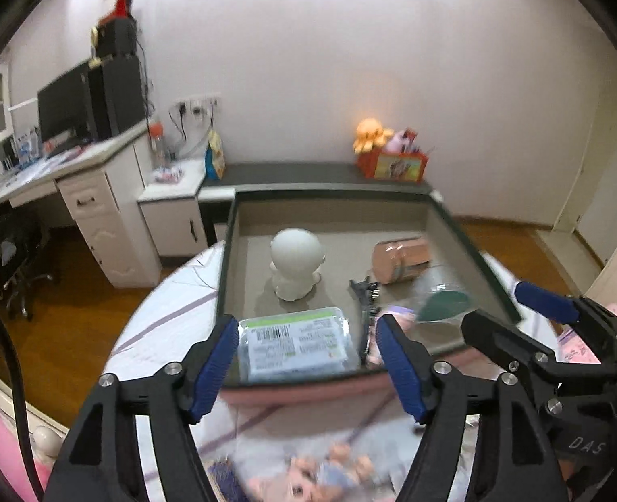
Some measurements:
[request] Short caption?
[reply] Robot gripper over a tray of small items
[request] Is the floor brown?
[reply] Yes, the floor is brown.
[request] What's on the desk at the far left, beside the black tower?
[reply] A black monitor
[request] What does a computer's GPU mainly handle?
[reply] Graphics processing
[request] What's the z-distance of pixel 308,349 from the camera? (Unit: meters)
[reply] Depth: 0.17 m.
